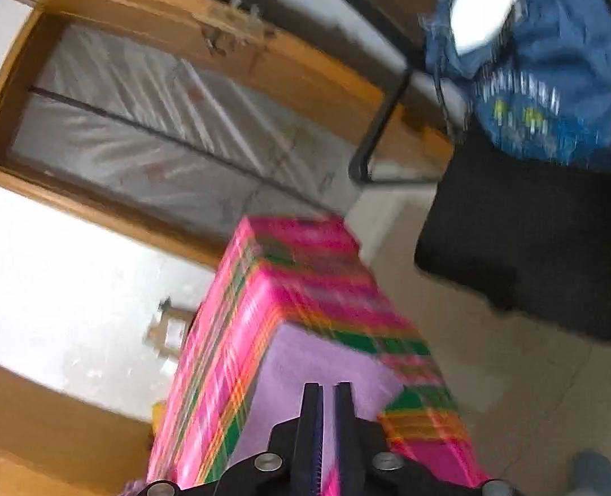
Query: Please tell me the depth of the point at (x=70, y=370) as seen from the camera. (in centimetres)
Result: Looks like 140.1 centimetres.
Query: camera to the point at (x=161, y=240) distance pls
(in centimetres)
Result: It's roughly 140.3 centimetres from the lens.
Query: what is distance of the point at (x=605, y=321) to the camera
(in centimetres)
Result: Roughly 28.7 centimetres from the viewpoint.
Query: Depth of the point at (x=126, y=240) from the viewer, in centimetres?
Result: It's 137.2 centimetres away.
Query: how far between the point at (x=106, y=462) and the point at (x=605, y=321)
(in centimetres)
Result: Just about 176.2 centimetres.
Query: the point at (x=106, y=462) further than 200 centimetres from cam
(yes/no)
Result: no
